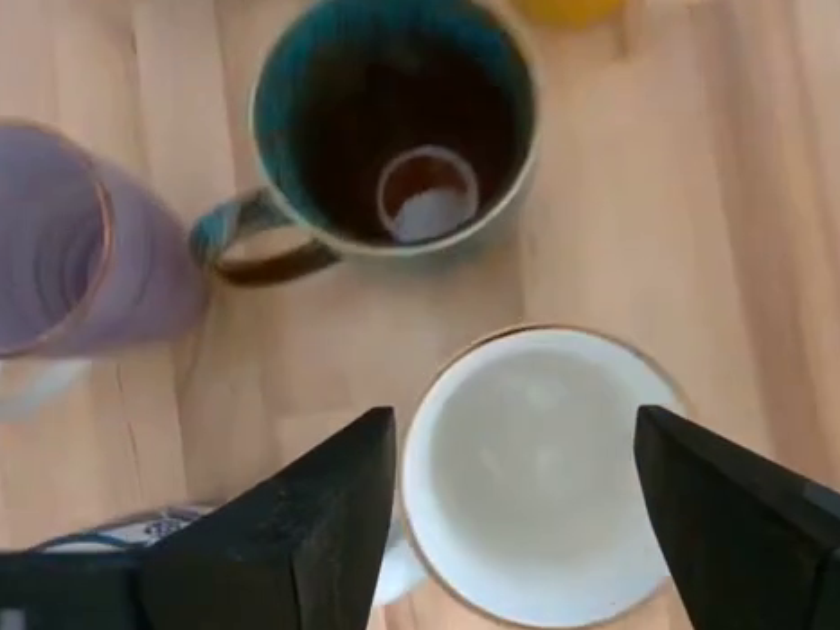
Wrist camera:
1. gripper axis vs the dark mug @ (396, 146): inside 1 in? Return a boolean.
False
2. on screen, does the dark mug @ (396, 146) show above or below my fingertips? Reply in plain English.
In the shot, the dark mug @ (396, 146) is above the fingertips.
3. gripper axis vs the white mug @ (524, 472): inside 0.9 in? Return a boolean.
False
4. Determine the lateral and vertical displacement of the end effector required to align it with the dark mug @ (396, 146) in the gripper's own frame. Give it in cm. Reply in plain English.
The sideways and vertical offset from the gripper's axis to the dark mug @ (396, 146) is 4.5 cm to the left and 3.8 cm up.
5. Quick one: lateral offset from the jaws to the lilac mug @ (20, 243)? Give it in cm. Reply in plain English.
I need to move sideways to line up with the lilac mug @ (20, 243), and the move is 20.4 cm to the left.
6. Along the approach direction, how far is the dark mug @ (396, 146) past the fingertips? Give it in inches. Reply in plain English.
Projected onto the approach axis, the distance from the fingertips to the dark mug @ (396, 146) comes to 7.9 in.
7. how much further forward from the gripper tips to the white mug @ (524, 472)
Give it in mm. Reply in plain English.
Depth-wise, along the approach, the white mug @ (524, 472) lies in front of the fingers by 53 mm.
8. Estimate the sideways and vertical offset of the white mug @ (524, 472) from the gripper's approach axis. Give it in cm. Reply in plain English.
In the gripper's own frame, pointing the fingers straight at the white mug @ (524, 472) calls for a shift of 0.7 cm to the right and 4.7 cm down.
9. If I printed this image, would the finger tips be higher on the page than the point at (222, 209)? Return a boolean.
False.
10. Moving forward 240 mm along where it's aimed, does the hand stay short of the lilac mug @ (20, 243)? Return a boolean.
False
